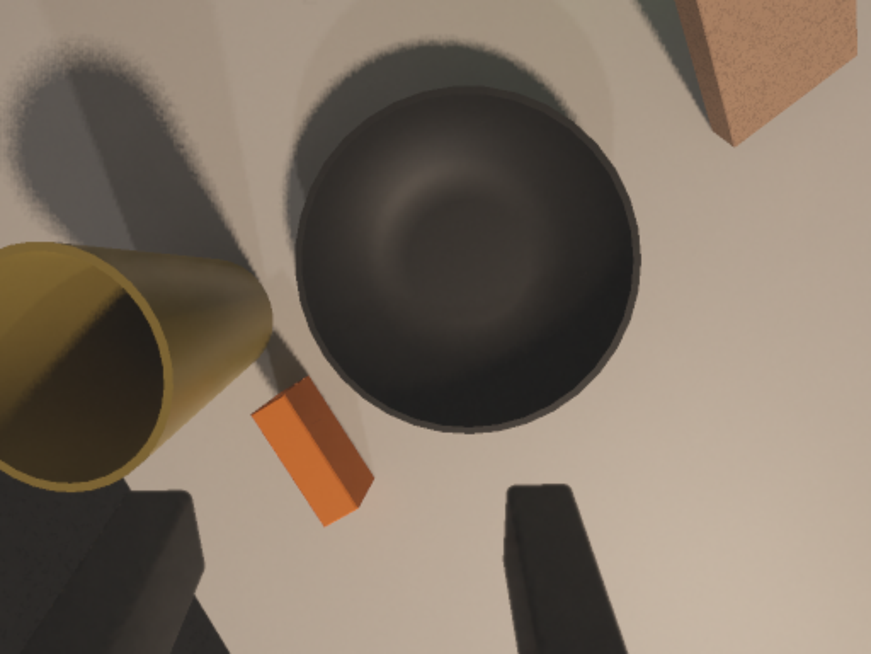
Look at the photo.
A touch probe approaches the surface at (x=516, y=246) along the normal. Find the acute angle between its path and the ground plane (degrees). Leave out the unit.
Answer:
90
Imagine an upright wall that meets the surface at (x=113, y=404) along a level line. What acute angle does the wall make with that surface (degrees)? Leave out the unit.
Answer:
6
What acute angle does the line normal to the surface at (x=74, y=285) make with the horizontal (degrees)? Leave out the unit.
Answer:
6
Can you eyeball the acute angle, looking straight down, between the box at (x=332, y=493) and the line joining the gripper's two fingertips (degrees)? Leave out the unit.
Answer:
59
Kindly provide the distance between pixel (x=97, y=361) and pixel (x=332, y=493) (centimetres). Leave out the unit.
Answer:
11
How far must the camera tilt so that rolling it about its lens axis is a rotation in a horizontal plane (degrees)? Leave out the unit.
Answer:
12
